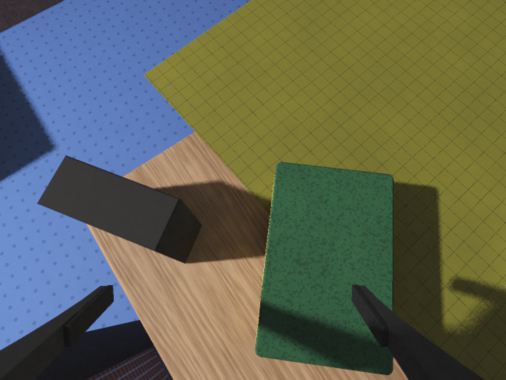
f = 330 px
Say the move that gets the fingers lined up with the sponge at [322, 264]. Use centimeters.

You'd go 4.4 cm right and 0.1 cm up.

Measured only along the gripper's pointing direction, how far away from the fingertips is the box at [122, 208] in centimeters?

Approximately 1.8 cm.

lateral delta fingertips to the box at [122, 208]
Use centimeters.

Close to 5.2 cm left.

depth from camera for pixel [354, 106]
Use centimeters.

It's roughly 23.8 cm from the lens.

